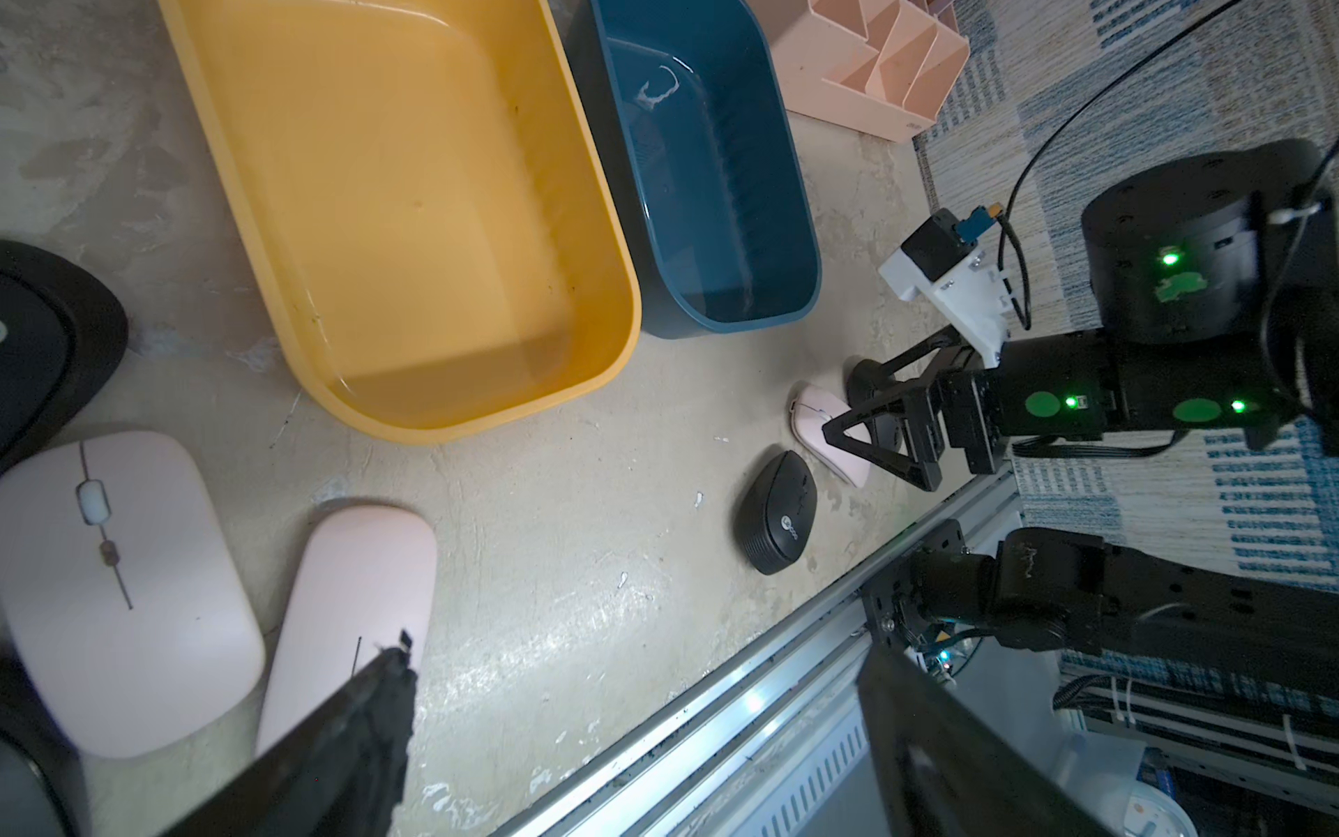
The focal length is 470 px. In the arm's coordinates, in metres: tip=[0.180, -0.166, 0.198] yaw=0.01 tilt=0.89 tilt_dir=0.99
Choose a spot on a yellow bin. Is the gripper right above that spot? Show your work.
Yellow bin: at (397, 132)
Going straight down, the gripper lands at: (449, 583)
Gap right in the picture ≈ -0.051 m
Gap up in the picture ≈ 0.224 m
Picture right, in the arm's axes = (cos(yaw), sin(yaw)) = (cos(0.01), sin(0.01)) = (1.000, 0.010)
Picture up, in the arm's axes = (-sin(yaw), cos(yaw)) = (-0.010, 1.000)
Move = gap right × picture right + gap up × picture up = -0.051 × (1.000, 0.010) + 0.224 × (-0.010, 1.000) = (-0.053, 0.223) m
Goal = tip + move = (0.180, -0.166) + (-0.053, 0.223) = (0.127, 0.057) m
Length of the move = √((-0.053)² + 0.223²) = 0.229 m
Lined up (within 0.02 m)? 0.229 ≥ 0.02, so no
